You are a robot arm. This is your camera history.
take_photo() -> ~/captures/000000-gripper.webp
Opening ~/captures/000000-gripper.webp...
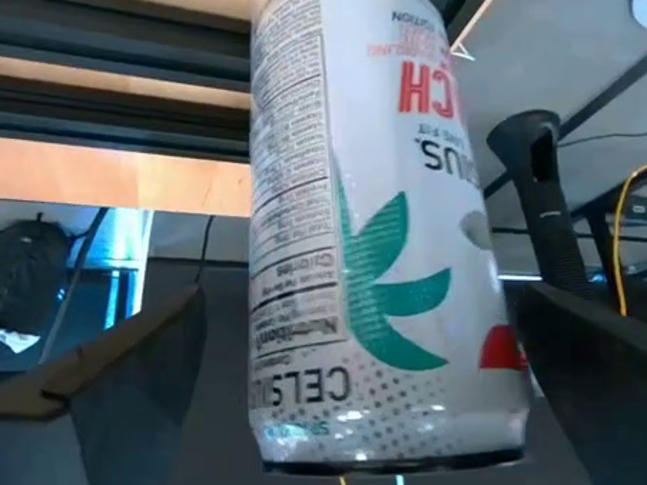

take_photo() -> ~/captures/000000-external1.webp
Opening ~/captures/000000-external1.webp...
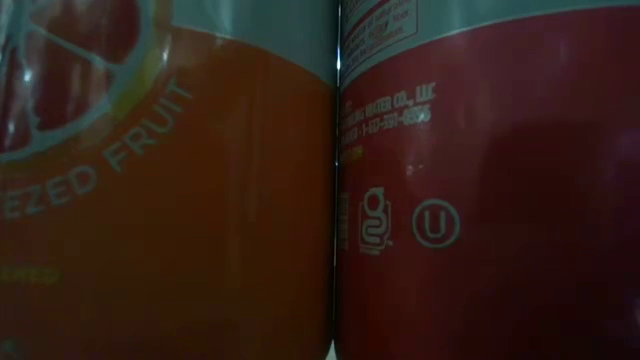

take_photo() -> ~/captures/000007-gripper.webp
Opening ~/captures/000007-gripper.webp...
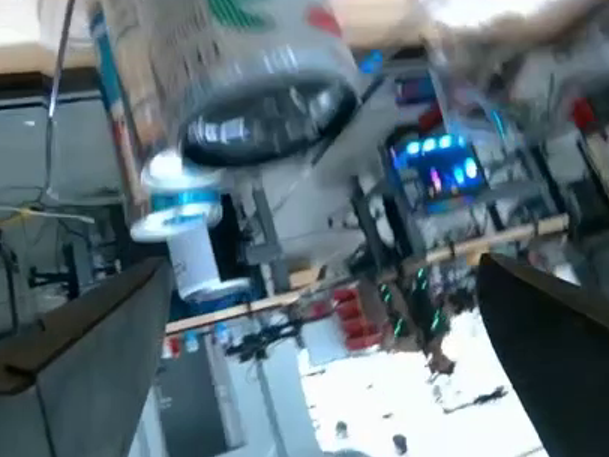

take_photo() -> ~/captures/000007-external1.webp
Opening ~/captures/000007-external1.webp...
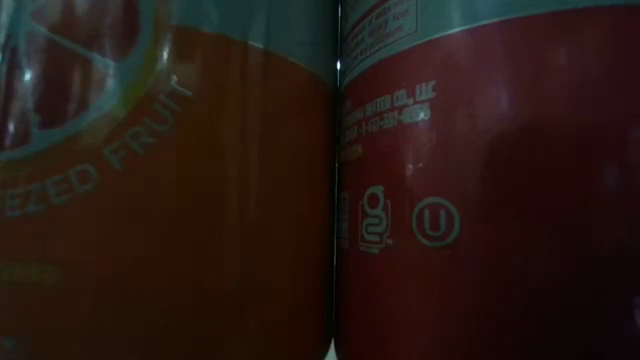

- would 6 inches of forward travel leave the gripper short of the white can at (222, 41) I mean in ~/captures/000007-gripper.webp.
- No.
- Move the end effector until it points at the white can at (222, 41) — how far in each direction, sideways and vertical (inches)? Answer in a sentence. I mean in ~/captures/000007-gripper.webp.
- It needs 1 inch left and 2 inches up.
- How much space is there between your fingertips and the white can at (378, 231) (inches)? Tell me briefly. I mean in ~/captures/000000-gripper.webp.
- 1 inch away.
